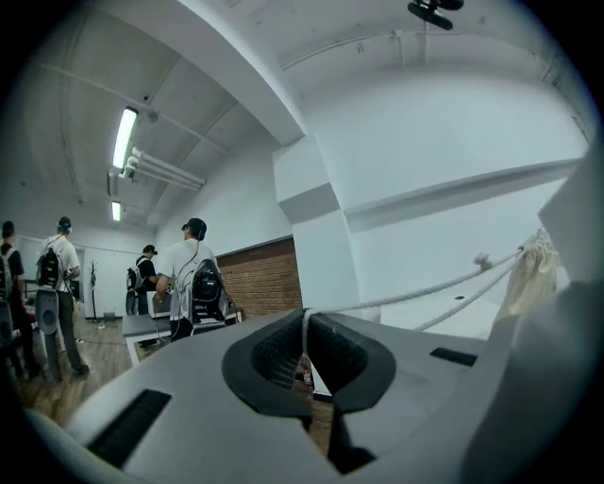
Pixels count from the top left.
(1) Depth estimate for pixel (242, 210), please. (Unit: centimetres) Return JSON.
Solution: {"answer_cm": 159.1}
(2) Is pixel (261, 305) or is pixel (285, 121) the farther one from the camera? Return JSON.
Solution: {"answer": "pixel (261, 305)"}
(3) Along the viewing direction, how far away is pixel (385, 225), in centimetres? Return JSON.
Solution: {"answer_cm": 101.2}
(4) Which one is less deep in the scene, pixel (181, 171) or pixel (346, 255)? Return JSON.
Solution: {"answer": "pixel (346, 255)"}
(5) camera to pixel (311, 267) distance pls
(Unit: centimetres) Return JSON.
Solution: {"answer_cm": 103.0}
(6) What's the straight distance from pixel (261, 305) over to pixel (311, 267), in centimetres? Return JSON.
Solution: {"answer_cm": 84.7}
